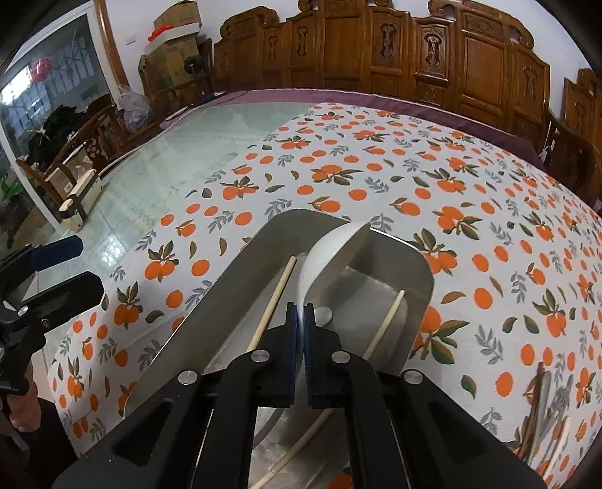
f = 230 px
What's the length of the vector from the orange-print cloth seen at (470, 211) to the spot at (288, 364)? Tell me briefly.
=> They're about 26.7 centimetres apart.
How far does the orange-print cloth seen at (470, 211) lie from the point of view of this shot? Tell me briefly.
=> Roughly 21.8 centimetres.
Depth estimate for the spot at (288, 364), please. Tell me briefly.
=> 7.9 centimetres from the camera.
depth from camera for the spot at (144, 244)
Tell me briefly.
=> The spot at (144, 244) sits about 26.0 centimetres away.
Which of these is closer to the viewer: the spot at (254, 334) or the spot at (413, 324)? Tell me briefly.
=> The spot at (413, 324) is the nearer one.
